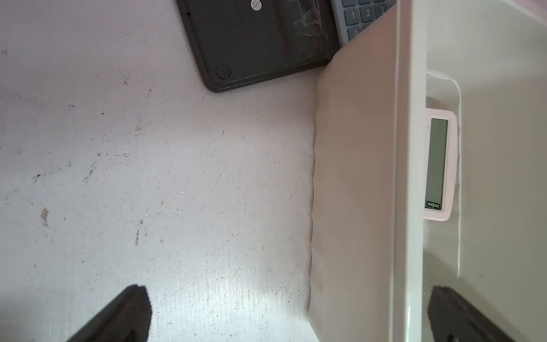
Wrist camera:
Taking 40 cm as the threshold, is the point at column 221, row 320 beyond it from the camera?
No.

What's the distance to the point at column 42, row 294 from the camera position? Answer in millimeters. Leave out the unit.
200

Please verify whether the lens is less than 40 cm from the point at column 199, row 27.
Yes.

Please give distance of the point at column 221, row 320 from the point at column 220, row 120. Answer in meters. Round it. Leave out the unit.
0.16

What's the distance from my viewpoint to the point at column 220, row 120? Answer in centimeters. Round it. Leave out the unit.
24

